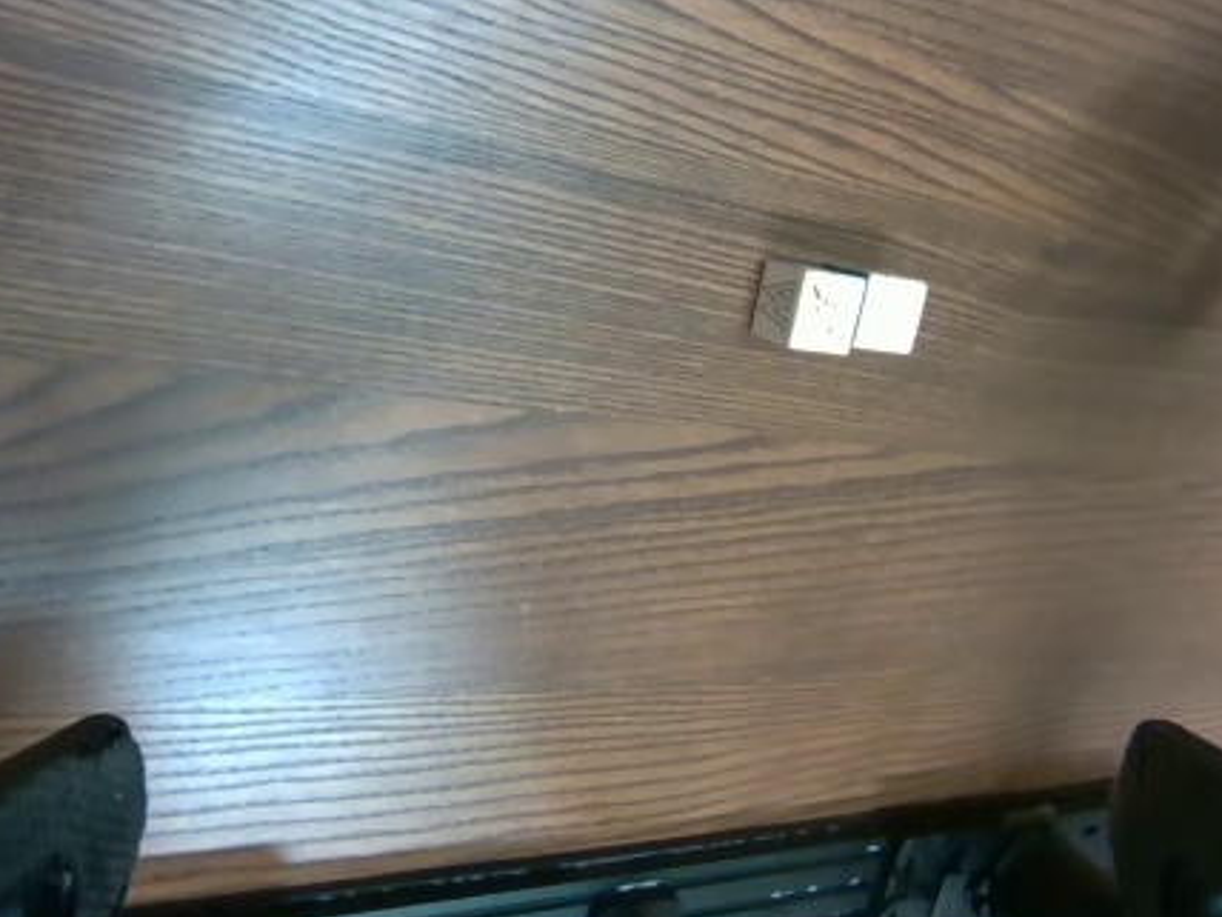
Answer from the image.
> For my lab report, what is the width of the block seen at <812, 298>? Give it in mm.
roughly 40 millimetres
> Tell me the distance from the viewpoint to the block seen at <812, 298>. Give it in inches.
roughly 13.8 inches
